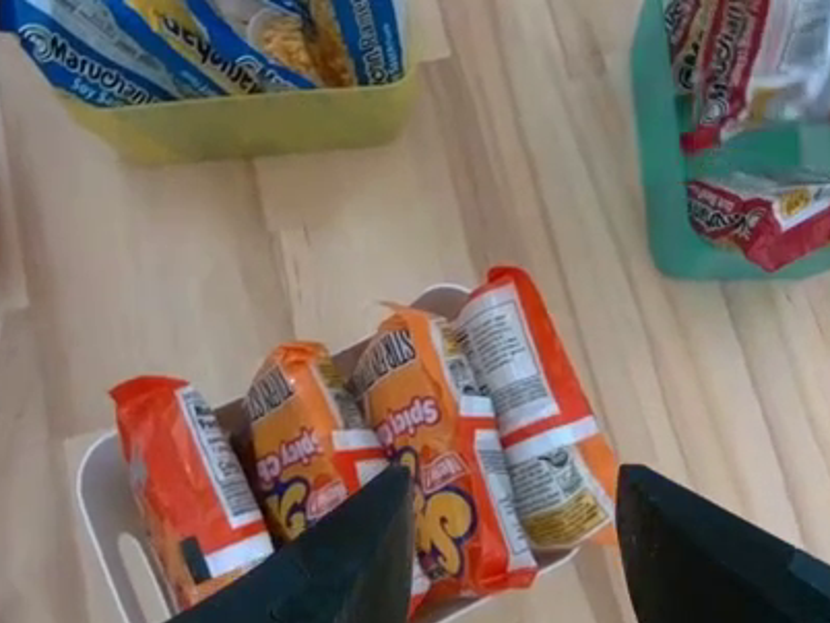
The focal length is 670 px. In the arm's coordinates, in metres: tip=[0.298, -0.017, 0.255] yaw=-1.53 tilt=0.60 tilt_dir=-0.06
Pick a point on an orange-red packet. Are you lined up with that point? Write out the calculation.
Orange-red packet: at (186, 475)
Spot straight below the gripper: (466, 515)
Gap right in the picture ≈ -0.097 m
Gap up in the picture ≈ 0.013 m
Picture right, in the arm's axes = (cos(yaw), sin(yaw)) = (cos(-1.53), sin(-1.53)) = (0.041, -0.999)
Picture up, in the arm's axes = (-sin(yaw), cos(yaw)) = (0.999, 0.041)
Move = gap right · picture right + gap up · picture up = -0.097 · (0.041, -0.999) + 0.013 · (0.999, 0.041) = (0.009, 0.097) m
Target = tip + move = (0.298, -0.017) + (0.009, 0.097) = (0.307, 0.080) m
Distance to move = √(0.009² + 0.097²) = 0.097 m
Lined up (within 0.02 m)? 0.097 ≥ 0.02, so no
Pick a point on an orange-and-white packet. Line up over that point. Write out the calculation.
Orange-and-white packet: at (321, 454)
Spot straight below the gripper: (466, 515)
Gap right in the picture ≈ -0.054 m
Gap up in the picture ≈ 0.022 m
Picture right, in the arm's axes = (cos(yaw), sin(yaw)) = (cos(-1.53), sin(-1.53)) = (0.041, -0.999)
Picture up, in the arm's axes = (-sin(yaw), cos(yaw)) = (0.999, 0.041)
Move = gap right · picture right + gap up · picture up = -0.054 · (0.041, -0.999) + 0.022 · (0.999, 0.041) = (0.020, 0.055) m
Target = tip + move = (0.298, -0.017) + (0.020, 0.055) = (0.318, 0.038) m
Distance to move = √(0.020² + 0.055²) = 0.059 m
Lined up already (within 0.02 m)? 0.059 ≥ 0.02, so no
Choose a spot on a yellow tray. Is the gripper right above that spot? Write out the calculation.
Yellow tray: at (197, 130)
Spot straight below the gripper: (466, 515)
Gap right in the picture ≈ -0.139 m
Gap up in the picture ≈ 0.206 m
Picture right, in the arm's axes = (cos(yaw), sin(yaw)) = (cos(-1.53), sin(-1.53)) = (0.041, -0.999)
Picture up, in the arm's axes = (-sin(yaw), cos(yaw)) = (0.999, 0.041)
Move = gap right · picture right + gap up · picture up = -0.139 · (0.041, -0.999) + 0.206 · (0.999, 0.041) = (0.200, 0.147) m
Target = tip + move = (0.298, -0.017) + (0.200, 0.147) = (0.498, 0.130) m
Distance to move = √(0.200² + 0.147²) = 0.248 m
Lined up (within 0.02 m)? 0.248 ≥ 0.02, so no
